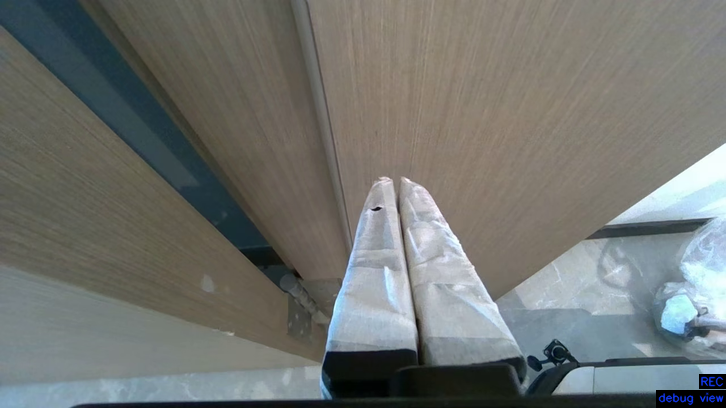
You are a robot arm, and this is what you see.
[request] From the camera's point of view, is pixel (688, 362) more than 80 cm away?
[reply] nope
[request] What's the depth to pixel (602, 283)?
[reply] 71.1 cm
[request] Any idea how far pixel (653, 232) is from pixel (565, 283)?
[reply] 23.0 cm
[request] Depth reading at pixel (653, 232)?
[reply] 75.3 cm
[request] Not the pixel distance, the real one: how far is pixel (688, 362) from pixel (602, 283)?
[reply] 29.5 cm
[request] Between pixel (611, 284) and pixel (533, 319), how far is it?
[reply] 17.6 cm
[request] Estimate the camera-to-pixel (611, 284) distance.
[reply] 71.1 cm
